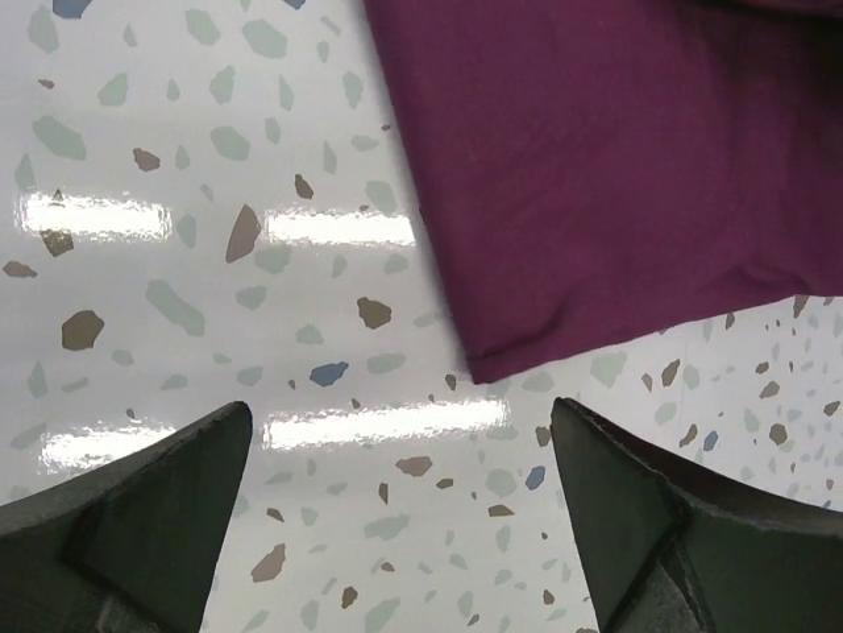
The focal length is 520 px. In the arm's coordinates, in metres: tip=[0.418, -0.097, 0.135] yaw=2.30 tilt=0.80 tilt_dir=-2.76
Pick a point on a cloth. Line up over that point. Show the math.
Cloth: pixel (627, 161)
Spot straight below the gripper: (332, 346)
Error right in the picture ≈ 0.172 m
Error up in the picture ≈ 0.102 m
Picture right, in the arm's axes = (cos(yaw), sin(yaw)) = (cos(2.30), sin(2.30)) = (-0.666, 0.746)
Picture up, in the arm's axes = (-sin(yaw), cos(yaw)) = (-0.746, -0.666)
Move = error right × picture right + error up × picture up = 0.172 × (-0.666, 0.746) + 0.102 × (-0.746, -0.666) = (-0.191, 0.060) m
New position = tip + move = (0.418, -0.097) + (-0.191, 0.060) = (0.227, -0.037) m
Distance to move = √((-0.191)² + 0.060²) = 0.200 m
Lined up to begin with (within 0.02 m)? 0.200 ≥ 0.02, so no
